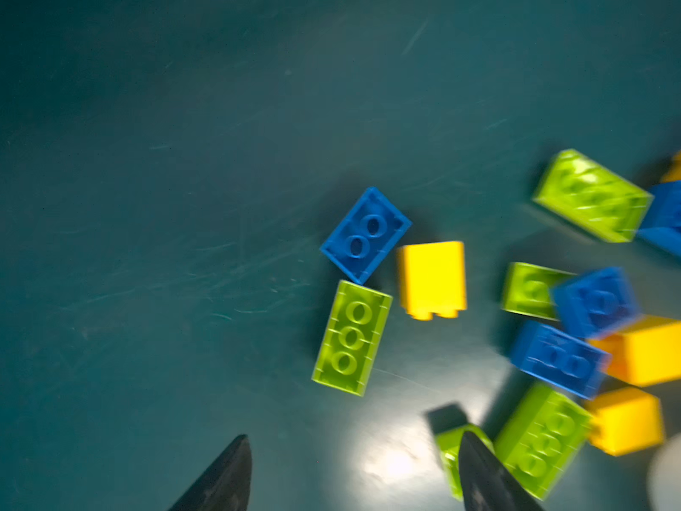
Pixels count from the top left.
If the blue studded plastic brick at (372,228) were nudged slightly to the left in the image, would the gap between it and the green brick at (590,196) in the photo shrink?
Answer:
no
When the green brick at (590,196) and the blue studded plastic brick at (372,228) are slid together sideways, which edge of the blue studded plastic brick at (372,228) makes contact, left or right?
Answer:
right
